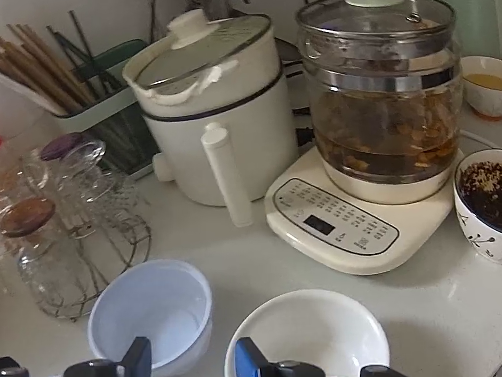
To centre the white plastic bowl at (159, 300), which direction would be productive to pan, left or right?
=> left
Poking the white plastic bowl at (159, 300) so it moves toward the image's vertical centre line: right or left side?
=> left
